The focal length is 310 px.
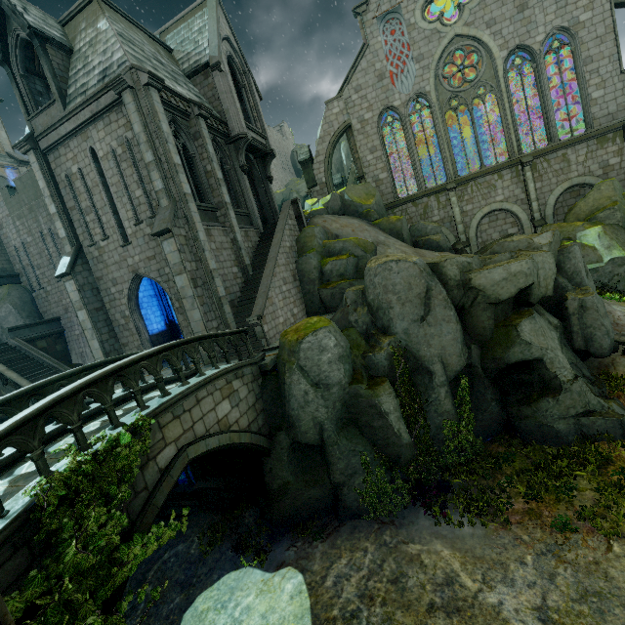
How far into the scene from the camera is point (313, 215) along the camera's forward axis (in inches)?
881

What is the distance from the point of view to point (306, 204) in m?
26.2

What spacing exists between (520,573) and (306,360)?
794 centimetres

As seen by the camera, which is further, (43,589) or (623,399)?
(623,399)

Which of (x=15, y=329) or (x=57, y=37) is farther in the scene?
(x=15, y=329)

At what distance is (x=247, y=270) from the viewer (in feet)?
56.2

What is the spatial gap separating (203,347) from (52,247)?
20.1 meters

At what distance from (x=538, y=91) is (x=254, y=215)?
21005mm

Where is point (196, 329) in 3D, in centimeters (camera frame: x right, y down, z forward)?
(-509, 75, 1374)

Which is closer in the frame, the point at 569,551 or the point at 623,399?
the point at 569,551

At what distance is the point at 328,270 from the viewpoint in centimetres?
1764

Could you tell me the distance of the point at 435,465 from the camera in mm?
11930

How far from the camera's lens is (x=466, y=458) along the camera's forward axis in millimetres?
11883

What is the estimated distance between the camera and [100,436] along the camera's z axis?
5992mm

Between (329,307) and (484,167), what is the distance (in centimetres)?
1663

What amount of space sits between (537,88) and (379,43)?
11578 mm

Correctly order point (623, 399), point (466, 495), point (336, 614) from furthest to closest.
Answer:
point (623, 399)
point (466, 495)
point (336, 614)

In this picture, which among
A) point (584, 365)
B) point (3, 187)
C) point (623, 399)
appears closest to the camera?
point (623, 399)

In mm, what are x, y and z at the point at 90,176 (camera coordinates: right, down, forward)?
(-10703, -6563, 15055)

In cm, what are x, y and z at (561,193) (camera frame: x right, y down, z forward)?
(1724, -823, 2167)

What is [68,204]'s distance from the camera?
52.1 ft

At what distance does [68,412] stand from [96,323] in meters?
12.3

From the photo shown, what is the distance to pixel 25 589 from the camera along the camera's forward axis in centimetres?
432
